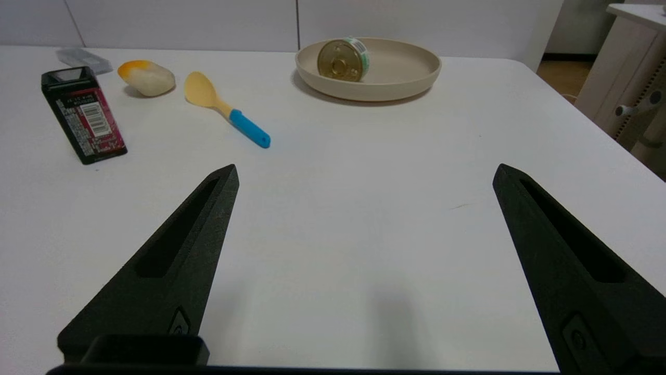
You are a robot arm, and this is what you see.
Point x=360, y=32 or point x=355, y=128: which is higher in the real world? Point x=360, y=32.
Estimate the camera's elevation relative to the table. 18.7 cm.
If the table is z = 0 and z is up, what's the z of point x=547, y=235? 12.1 cm.
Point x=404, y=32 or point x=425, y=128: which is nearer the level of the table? Point x=425, y=128.
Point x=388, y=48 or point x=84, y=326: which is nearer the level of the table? Point x=388, y=48.
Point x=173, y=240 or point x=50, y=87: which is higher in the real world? Point x=173, y=240.
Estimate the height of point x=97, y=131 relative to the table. 3.1 cm.
